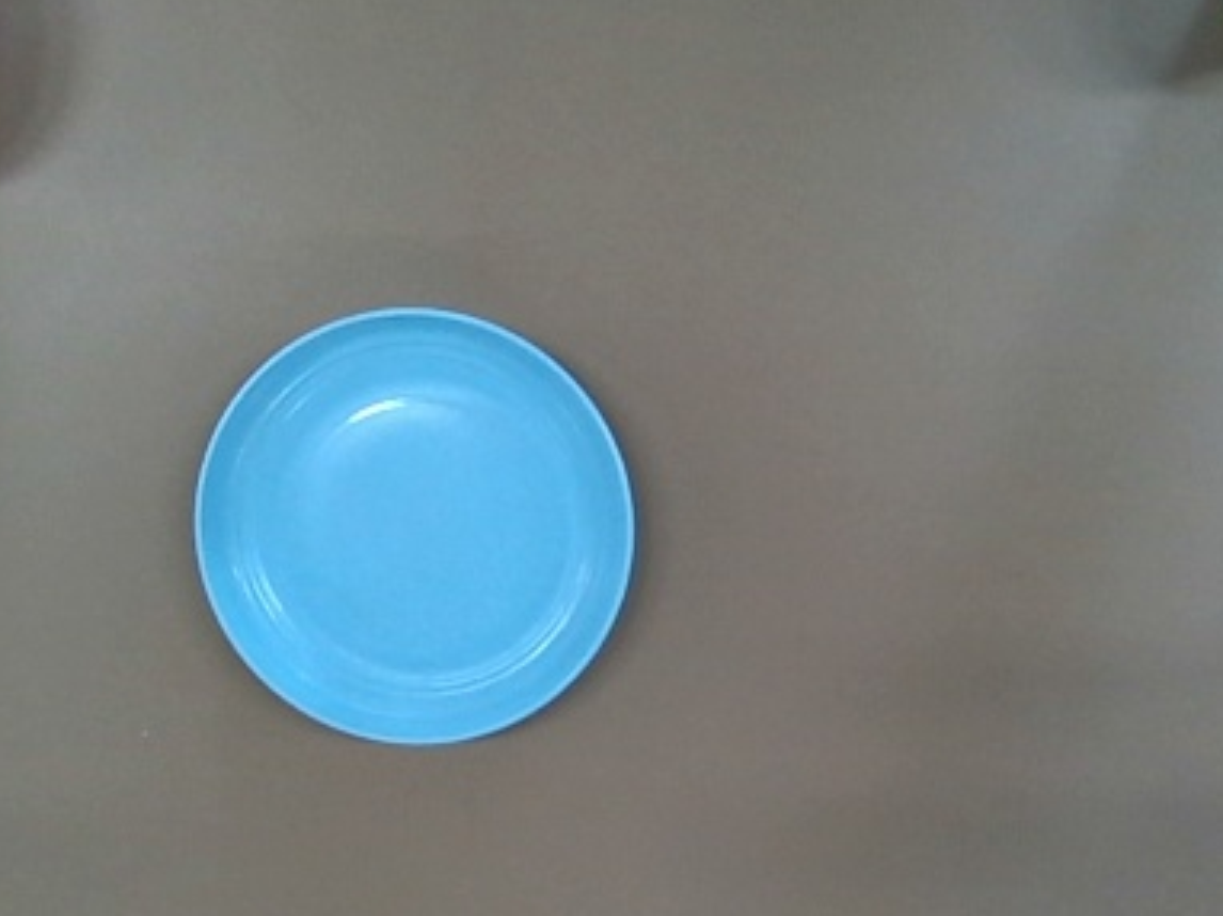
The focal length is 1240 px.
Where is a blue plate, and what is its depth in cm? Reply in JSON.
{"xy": [417, 501], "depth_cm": 57.7}
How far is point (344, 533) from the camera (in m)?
0.579
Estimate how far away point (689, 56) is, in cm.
54.9
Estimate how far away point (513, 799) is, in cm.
60.6
